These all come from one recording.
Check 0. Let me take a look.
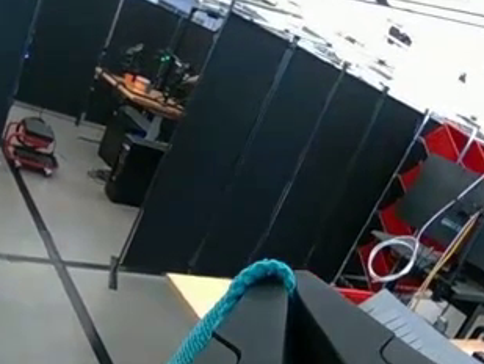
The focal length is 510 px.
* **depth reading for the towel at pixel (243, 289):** 0.1 meters
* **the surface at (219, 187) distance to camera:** 3.4 meters
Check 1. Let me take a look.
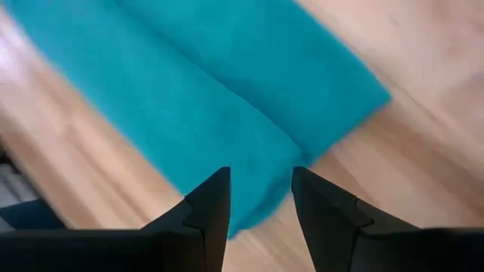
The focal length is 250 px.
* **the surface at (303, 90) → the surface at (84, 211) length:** 0.3 meters
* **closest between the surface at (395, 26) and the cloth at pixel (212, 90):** the surface at (395, 26)
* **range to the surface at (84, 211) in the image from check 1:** 0.3 meters
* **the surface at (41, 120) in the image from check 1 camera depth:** 0.3 meters
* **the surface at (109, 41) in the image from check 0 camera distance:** 5.7 meters
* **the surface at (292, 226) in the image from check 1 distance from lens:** 0.2 meters
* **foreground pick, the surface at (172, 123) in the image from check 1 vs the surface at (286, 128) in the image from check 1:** the surface at (286, 128) in the image from check 1
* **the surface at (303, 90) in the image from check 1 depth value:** 0.2 meters
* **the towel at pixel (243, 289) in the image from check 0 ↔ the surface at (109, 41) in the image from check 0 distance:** 6.0 meters
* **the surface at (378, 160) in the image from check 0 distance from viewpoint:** 3.9 meters
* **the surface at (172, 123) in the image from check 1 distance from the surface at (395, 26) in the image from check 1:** 0.2 meters
